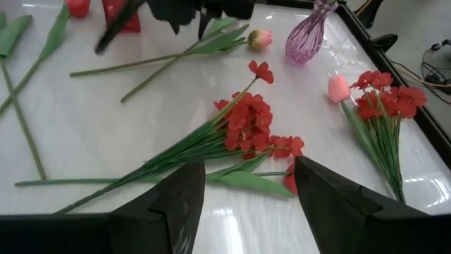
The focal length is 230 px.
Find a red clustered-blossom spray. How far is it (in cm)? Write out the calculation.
Position in the image: (404, 98)
Edges: (388, 73), (389, 115)
Size in the image = sqrt((389 - 388)^2 + (115 - 73)^2) = 42 px
Actual size: about 6.8 cm
Depth = focal length * actual size / size in the image = 230 * 6.8 / 42 = 37.2 cm
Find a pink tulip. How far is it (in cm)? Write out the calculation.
Position in the image: (339, 87)
Edges: (332, 77), (343, 100)
Size in the image = sqrt((343 - 332)^2 + (100 - 77)^2) = 25 px
Actual size: about 4.5 cm
Depth = focal length * actual size / size in the image = 230 * 4.5 / 25 = 41.4 cm
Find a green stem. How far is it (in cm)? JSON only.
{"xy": [22, 121], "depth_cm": 26.5}
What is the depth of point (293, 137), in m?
0.338
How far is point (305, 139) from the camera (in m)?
0.343
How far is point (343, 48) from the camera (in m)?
0.503
